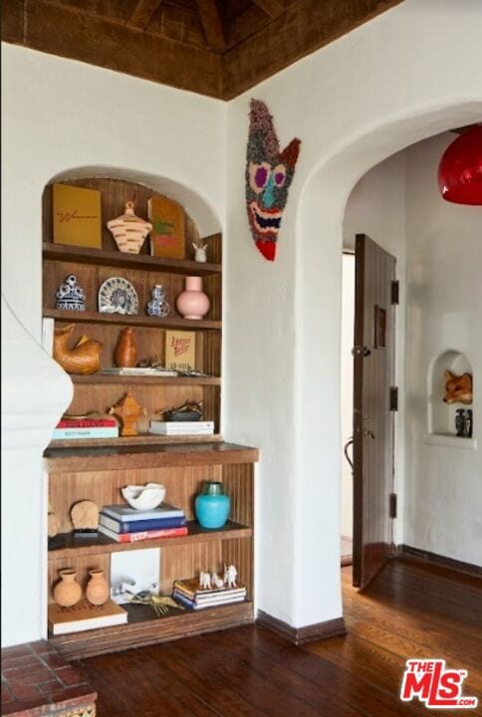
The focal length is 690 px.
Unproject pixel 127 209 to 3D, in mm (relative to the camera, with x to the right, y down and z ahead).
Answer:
(-543, -715, 3312)

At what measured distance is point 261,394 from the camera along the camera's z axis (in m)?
3.27

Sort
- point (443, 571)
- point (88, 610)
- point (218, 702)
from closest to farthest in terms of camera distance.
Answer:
point (218, 702) < point (88, 610) < point (443, 571)

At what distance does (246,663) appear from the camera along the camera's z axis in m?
2.76

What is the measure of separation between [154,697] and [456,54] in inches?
97.9

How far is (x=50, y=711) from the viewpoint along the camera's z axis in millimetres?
1608

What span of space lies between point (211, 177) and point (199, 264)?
1.43ft

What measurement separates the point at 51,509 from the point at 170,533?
1.77 ft

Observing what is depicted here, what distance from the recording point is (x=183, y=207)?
11.8 feet

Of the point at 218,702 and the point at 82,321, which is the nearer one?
the point at 218,702

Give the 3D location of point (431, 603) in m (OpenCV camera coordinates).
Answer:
(0.99, 1.28, 3.59)

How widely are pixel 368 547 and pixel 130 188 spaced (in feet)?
7.71

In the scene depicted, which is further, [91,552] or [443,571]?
[443,571]

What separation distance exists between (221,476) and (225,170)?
1551 mm

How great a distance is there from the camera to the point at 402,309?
4.65 m

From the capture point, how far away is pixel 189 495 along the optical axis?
3.46m

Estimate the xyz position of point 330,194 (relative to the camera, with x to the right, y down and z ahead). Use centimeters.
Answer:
(41, -75, 314)

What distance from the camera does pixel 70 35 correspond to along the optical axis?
2.94m

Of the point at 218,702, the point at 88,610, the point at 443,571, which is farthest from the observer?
the point at 443,571

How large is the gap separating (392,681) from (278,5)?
2.87 metres

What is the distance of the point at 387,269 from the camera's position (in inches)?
172

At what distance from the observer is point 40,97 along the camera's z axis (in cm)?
274

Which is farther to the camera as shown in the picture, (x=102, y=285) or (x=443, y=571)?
(x=443, y=571)
